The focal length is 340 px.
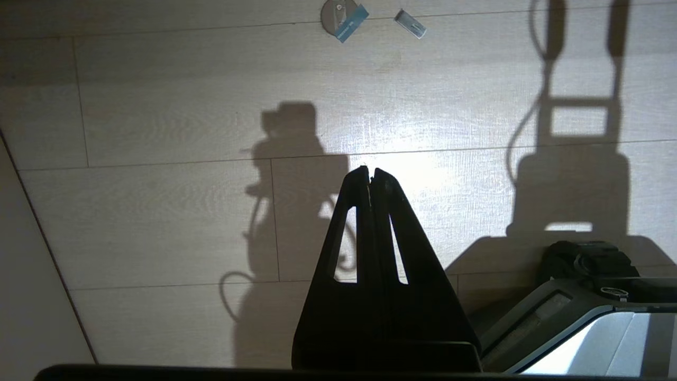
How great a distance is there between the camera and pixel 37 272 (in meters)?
0.552

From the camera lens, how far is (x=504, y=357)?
33.6cm

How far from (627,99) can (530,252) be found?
272 millimetres

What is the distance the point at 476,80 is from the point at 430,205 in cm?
20.1

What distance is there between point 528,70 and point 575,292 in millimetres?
342

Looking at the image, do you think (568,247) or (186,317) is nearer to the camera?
(568,247)

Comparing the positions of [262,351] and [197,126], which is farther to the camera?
[262,351]

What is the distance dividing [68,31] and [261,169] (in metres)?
0.354

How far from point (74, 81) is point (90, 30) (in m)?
0.082

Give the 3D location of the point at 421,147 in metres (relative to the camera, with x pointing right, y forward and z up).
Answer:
(0.127, 0.532, 0.071)

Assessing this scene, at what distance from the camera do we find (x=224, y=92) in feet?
1.721

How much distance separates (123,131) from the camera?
0.534 metres

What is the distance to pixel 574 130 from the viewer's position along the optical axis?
0.525 meters

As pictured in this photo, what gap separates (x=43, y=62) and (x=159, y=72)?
0.180 m

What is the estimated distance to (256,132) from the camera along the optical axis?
0.531m

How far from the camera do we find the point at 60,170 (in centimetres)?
54.6

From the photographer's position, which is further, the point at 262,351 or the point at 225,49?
the point at 262,351

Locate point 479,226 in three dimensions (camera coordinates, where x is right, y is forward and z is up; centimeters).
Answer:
(22.3, 54.5, -5.2)

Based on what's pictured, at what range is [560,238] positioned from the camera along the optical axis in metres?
0.545

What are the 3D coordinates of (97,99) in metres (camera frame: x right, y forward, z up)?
(-0.373, 0.528, 0.145)

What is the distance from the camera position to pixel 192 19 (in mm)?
512
